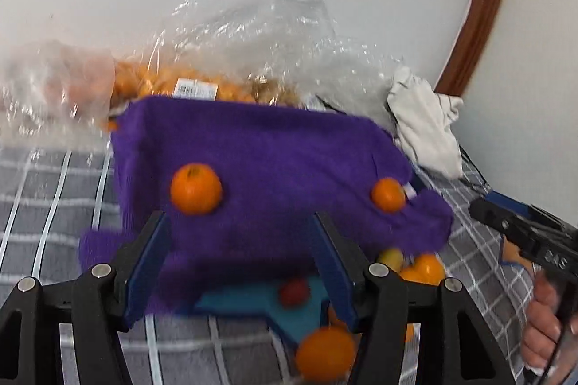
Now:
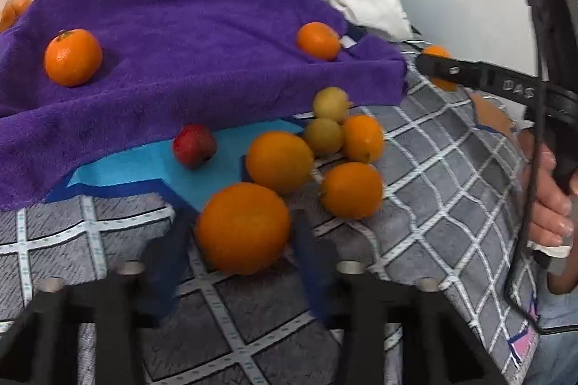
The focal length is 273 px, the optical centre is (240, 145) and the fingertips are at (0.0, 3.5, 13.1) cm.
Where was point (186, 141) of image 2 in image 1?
[288, 292]
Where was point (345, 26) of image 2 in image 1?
[410, 176]
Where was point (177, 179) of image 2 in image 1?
[277, 313]
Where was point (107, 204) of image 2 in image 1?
[226, 323]
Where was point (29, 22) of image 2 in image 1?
[145, 131]
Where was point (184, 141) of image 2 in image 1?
[286, 293]
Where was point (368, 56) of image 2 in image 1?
[423, 211]
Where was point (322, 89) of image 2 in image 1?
[385, 249]
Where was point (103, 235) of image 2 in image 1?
[224, 350]
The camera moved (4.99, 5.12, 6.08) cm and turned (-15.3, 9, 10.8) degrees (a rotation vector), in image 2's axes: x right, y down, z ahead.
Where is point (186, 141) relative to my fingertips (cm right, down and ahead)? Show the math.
In image 1: (288, 292)
Lens distortion: too large to triangulate
Estimated depth ≈ 13.6 cm
Right of the camera = (x − centre x) × depth / focal length = (186 − 240) × 13.6 / 273 = -2.7 cm
Down from the camera = (y − centre y) × depth / focal length = (141 − 145) × 13.6 / 273 = -0.2 cm
From the fingertips = (right, down, depth) − fingertips = (-2.7, -0.2, 13.6) − (0.0, 3.5, 13.1) = (-2.7, -3.7, 0.5) cm
Between the fingers? no
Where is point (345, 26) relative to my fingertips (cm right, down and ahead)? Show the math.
In image 1: (410, 176)
Lens distortion: too large to triangulate
Estimated depth ≈ 27.0 cm
Right of the camera ≈ 11.8 cm
Down from the camera ≈ -13.4 cm
From the fingertips = (right, down, depth) − fingertips = (11.8, -13.4, 27.0) − (0.0, 3.5, 13.1) = (11.8, -16.9, 13.9) cm
Between the fingers? no
